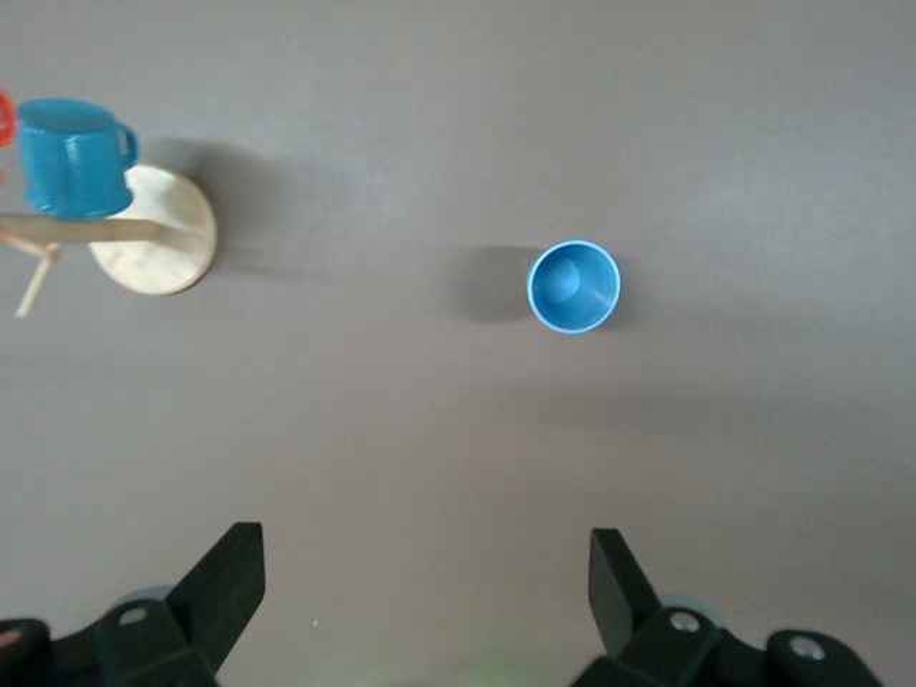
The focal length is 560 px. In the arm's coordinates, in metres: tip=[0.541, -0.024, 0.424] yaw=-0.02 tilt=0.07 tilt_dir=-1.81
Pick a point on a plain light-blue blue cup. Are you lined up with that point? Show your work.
Plain light-blue blue cup: at (574, 279)
Spot straight below the gripper: (459, 344)
Gap right in the picture ≈ 0.121 m
Gap up in the picture ≈ 0.066 m
Picture right, in the arm's axes = (cos(yaw), sin(yaw)) = (cos(-0.02), sin(-0.02)) = (1.000, -0.020)
Picture up, in the arm's axes = (-sin(yaw), cos(yaw)) = (0.020, 1.000)
Move = gap right × picture right + gap up × picture up = 0.121 × (1.000, -0.020) + 0.066 × (0.020, 1.000) = (0.122, 0.064) m
New position = tip + move = (0.541, -0.024) + (0.122, 0.064) = (0.663, 0.040) m
Distance to move = √(0.122² + 0.064²) = 0.138 m
Lined up (within 0.02 m)? 0.138 ≥ 0.02, so no
